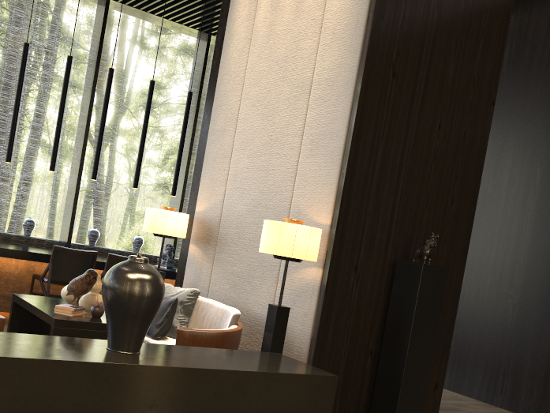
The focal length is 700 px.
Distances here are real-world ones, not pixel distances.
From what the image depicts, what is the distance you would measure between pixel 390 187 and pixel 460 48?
3.70ft

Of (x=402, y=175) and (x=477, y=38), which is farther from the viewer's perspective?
(x=477, y=38)

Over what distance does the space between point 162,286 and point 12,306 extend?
201 cm

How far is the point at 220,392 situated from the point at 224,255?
2338 millimetres

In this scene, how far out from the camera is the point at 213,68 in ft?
20.7

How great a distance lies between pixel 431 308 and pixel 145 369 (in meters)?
2.19

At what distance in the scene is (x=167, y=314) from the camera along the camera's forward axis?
503 centimetres

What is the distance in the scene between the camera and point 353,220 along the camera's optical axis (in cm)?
457

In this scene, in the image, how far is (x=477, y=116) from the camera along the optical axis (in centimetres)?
517

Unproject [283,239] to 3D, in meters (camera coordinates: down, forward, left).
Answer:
(0.20, 4.28, -0.05)

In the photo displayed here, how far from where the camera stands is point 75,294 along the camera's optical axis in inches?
169

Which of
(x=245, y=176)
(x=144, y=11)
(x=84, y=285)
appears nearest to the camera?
(x=84, y=285)

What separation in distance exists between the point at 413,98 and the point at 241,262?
176 cm

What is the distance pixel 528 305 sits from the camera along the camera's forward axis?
673 centimetres

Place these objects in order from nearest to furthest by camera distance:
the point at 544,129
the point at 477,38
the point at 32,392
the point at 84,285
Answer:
1. the point at 32,392
2. the point at 84,285
3. the point at 477,38
4. the point at 544,129

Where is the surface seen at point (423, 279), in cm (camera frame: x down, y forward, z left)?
(47, 454, -96)

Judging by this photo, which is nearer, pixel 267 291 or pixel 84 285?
pixel 84 285

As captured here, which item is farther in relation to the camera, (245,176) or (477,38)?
(245,176)

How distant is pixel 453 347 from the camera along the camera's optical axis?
289 inches

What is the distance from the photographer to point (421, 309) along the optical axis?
455 cm

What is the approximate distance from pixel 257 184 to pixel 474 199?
1.61 metres

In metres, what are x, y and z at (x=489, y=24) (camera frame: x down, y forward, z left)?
(-1.28, 5.18, -1.52)

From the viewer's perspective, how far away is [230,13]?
6.26m
